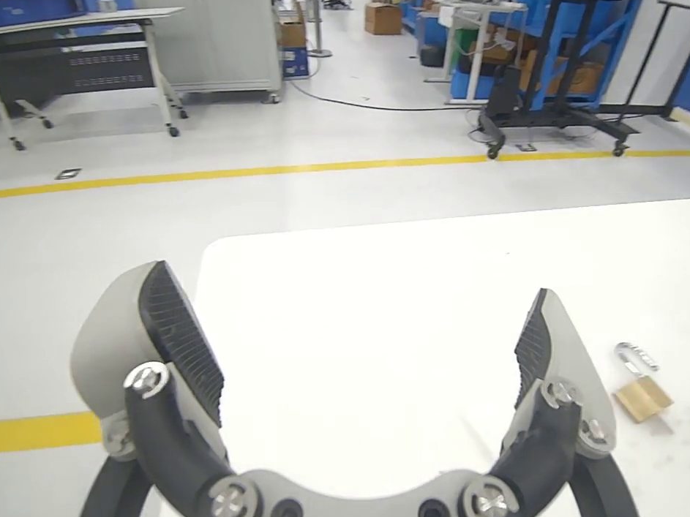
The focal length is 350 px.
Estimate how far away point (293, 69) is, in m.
3.547
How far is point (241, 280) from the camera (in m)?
0.426
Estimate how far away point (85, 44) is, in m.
2.039
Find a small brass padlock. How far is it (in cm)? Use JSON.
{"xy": [643, 399], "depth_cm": 33.5}
